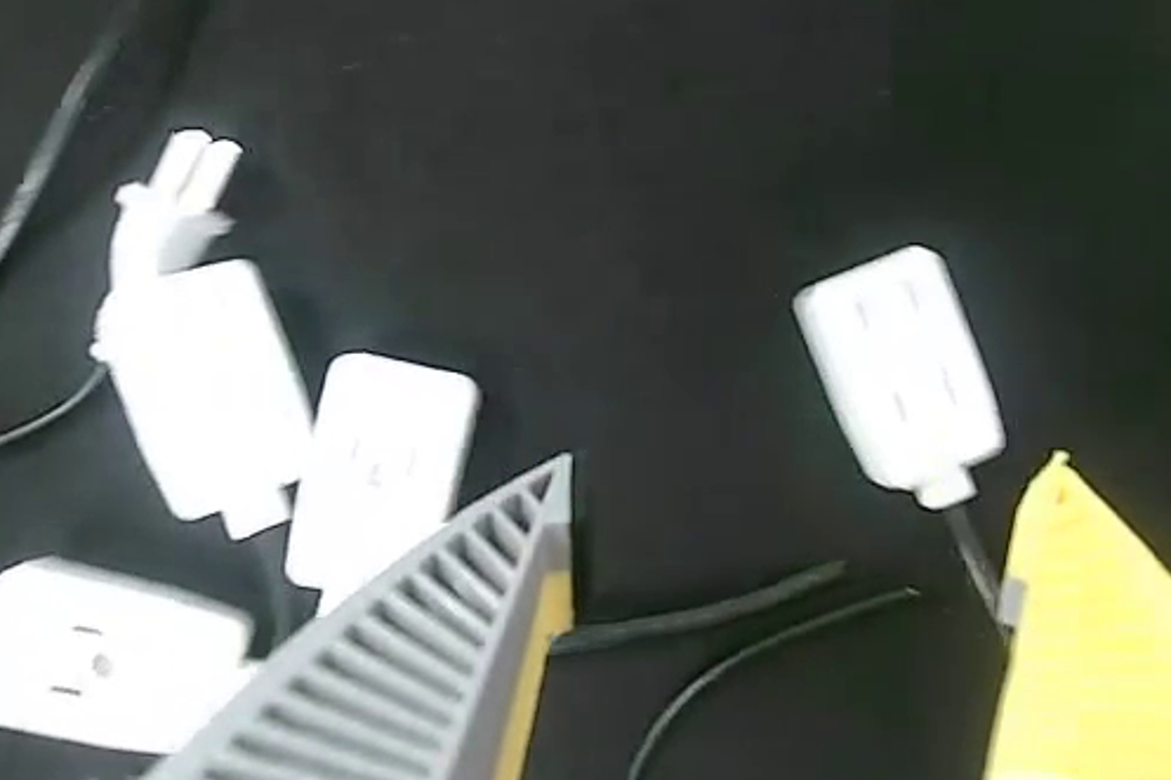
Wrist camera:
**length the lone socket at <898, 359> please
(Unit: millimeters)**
59 millimeters

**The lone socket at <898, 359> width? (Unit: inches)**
1.4 inches

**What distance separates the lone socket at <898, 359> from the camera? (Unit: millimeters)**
240 millimeters

